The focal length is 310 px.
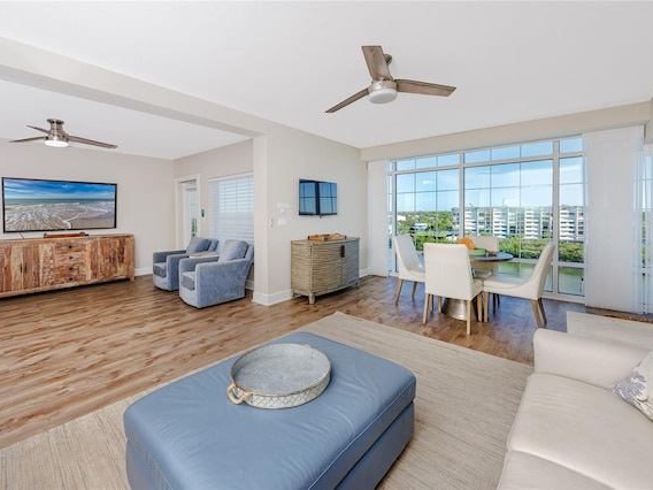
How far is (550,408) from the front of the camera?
51.5 inches

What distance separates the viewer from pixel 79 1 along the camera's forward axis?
1863 millimetres

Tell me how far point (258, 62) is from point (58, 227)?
5175 mm

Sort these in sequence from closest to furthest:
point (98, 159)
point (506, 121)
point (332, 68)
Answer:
point (332, 68) → point (506, 121) → point (98, 159)

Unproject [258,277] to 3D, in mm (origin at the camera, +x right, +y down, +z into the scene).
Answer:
(-1006, 481, 4481)

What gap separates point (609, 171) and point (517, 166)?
3.70ft

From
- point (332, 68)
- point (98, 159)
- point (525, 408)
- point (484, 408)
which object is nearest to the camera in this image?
point (525, 408)

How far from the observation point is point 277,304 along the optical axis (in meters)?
4.41

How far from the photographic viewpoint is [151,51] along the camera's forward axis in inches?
95.6

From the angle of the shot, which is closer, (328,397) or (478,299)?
(328,397)

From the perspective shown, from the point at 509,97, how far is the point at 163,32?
11.5 ft

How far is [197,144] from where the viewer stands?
17.9ft

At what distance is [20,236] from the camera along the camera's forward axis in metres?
5.01

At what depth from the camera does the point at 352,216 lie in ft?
19.7

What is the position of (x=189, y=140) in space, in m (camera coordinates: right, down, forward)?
(-2.35, -1.77, 5.21)

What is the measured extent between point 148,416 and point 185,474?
0.37 metres

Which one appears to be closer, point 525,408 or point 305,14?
point 525,408

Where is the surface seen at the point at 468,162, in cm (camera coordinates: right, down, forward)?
(241, -140, 533)

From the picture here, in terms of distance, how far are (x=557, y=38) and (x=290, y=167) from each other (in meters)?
3.24

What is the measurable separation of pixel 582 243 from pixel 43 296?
819 cm

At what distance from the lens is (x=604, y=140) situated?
404 centimetres

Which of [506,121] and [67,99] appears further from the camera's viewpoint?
[506,121]

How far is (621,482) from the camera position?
957 mm
